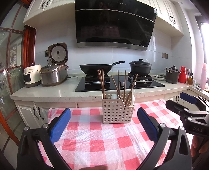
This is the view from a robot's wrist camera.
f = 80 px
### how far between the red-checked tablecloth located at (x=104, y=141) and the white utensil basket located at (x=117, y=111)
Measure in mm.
The distance of the red-checked tablecloth located at (x=104, y=141) from the white utensil basket located at (x=117, y=111) is about 144mm.

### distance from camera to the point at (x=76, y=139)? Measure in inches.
In camera coordinates, the point at (x=76, y=139) has a depth of 10.7in.

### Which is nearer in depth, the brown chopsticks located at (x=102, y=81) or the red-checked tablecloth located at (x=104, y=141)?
The brown chopsticks located at (x=102, y=81) and the red-checked tablecloth located at (x=104, y=141) differ in depth, and the closer of them is the red-checked tablecloth.

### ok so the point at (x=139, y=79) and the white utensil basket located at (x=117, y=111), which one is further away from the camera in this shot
In this photo, of the point at (x=139, y=79) and the white utensil basket located at (x=117, y=111), the more distant one is the point at (x=139, y=79).

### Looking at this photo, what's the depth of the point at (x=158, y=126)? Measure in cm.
The depth of the point at (x=158, y=126) is 6.5cm.

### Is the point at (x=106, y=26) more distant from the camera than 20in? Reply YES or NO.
YES.

